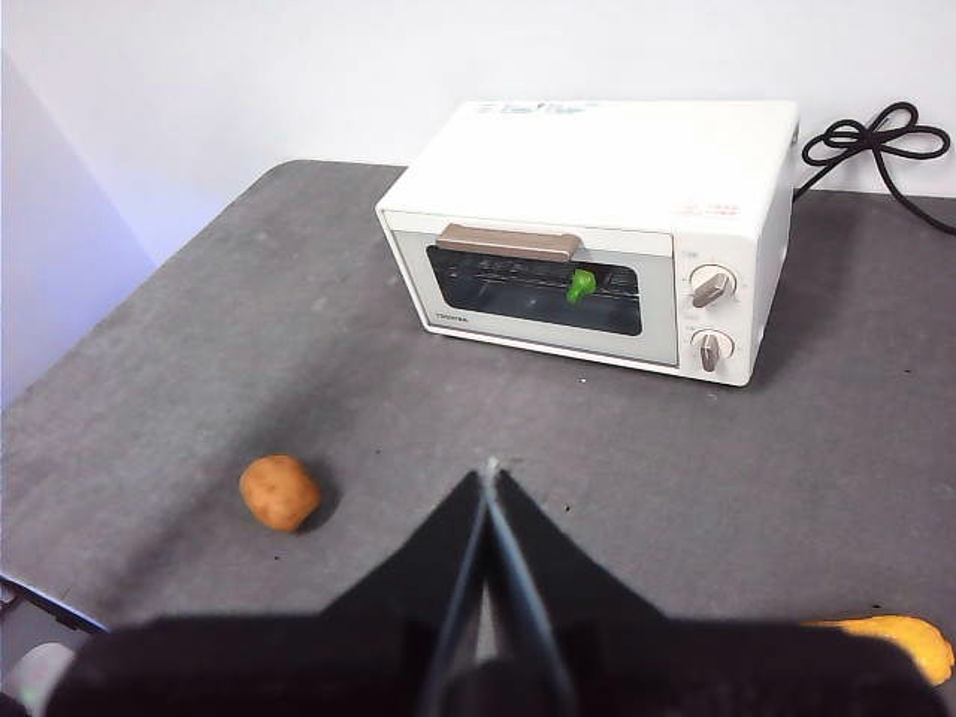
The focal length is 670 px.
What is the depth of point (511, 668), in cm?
9.8
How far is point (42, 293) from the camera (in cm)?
149.9
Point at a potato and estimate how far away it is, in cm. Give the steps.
Position in the image: (280, 493)
Opposite edges: (251, 463), (305, 517)
Size in the image = √((305 - 251)² + (517 - 463)²) = 76 px
Physical size ≈ 7.7 cm
Distance = focal length · physical size / size in the image = 670 · 7.7 / 76 = 67.9 cm
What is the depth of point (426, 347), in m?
0.801
